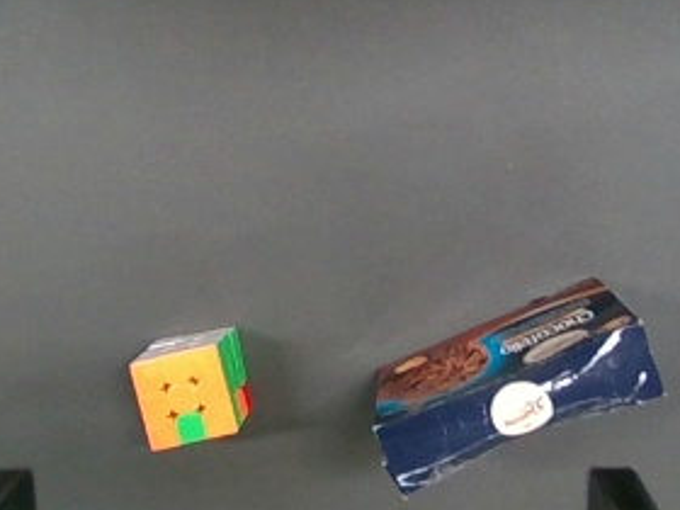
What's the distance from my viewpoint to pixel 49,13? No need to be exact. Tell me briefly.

62 centimeters, roughly.

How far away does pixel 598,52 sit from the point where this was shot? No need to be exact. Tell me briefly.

Maybe 61 centimeters.

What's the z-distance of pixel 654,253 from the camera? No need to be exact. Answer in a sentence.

That's 63 centimeters.

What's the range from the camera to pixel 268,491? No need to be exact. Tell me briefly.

67 centimeters.

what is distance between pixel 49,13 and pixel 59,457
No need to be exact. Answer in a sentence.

That's roughly 30 centimeters.

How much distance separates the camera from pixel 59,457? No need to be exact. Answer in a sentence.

That's 67 centimeters.

